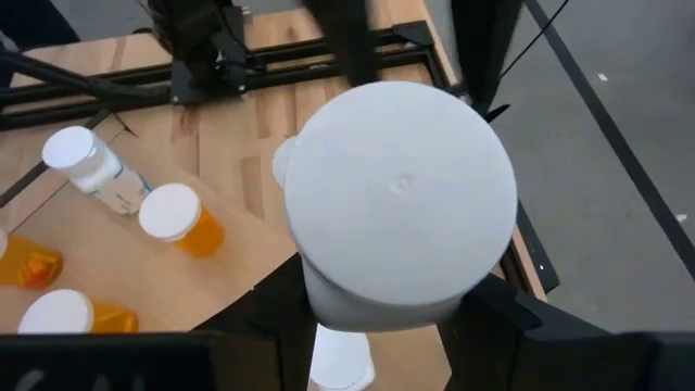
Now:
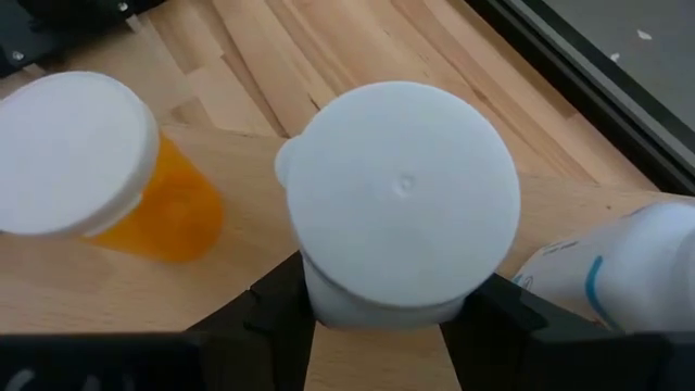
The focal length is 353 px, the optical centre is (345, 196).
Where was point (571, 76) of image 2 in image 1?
hidden
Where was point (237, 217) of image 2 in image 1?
[228, 249]
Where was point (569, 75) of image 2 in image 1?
hidden
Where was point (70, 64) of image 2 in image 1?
[199, 114]
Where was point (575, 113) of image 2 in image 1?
hidden
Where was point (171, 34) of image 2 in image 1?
[263, 110]
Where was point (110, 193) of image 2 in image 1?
[178, 233]
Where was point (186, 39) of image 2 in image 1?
[270, 117]
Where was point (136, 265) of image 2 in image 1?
[180, 252]
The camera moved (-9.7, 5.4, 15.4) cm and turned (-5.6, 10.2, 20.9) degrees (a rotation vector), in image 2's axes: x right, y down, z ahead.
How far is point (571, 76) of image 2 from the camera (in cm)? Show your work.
Same point in image 1: hidden, so can't triangulate
Depth ≈ 32.6 cm
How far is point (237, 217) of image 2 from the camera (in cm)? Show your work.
Same point in image 1: (228, 249)
Lens distortion: small
Corrected for the turn = (228, 249) rotated by (5.6, -10.2, -20.9) degrees = (180, 269)
Shift in x = 180 - 237 = -57 px
Pixels from centre = 180 - 345 = -165 px
Depth = (focal length * move right - pixels from centre * move ahead) / shift = (353 * (-9.7) - (-165) * 15.4) / (-57) = (-3424.1 - (-2541)) / (-57) = -883.1 / (-57) = 15.5 cm
